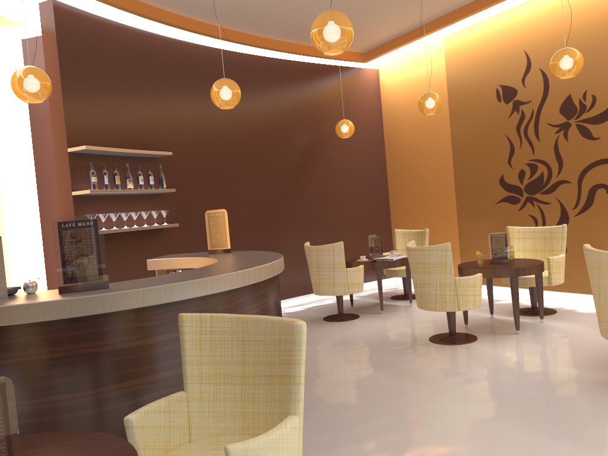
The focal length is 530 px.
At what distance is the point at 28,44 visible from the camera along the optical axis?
20.9ft

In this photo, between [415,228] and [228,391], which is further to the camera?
[415,228]

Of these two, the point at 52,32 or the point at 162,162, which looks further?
the point at 162,162

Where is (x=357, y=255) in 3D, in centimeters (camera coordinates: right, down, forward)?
(92, 46, 897)

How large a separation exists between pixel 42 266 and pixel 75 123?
1.68 meters

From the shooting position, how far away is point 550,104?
6.67 meters

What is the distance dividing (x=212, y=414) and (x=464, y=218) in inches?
251

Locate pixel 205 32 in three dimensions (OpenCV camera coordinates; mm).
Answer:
(-1295, -2555, 6898)

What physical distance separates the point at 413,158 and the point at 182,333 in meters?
7.02

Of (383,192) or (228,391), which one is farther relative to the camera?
(383,192)

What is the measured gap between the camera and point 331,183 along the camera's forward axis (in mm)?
8685

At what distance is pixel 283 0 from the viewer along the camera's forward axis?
252 inches

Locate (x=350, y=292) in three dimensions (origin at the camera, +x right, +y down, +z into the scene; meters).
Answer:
(0.57, 0.80, 6.52)

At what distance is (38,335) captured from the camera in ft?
8.72

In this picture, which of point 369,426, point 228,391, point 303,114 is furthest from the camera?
point 303,114

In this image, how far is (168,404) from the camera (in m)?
2.28

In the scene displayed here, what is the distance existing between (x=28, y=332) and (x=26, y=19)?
477cm

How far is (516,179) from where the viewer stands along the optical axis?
718cm

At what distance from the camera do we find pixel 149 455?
2158mm

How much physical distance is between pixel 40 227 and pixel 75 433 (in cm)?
458

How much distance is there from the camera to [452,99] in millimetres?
7987

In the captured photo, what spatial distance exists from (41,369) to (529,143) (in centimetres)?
635

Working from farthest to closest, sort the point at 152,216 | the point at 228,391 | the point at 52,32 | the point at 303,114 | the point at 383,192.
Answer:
1. the point at 383,192
2. the point at 303,114
3. the point at 152,216
4. the point at 52,32
5. the point at 228,391
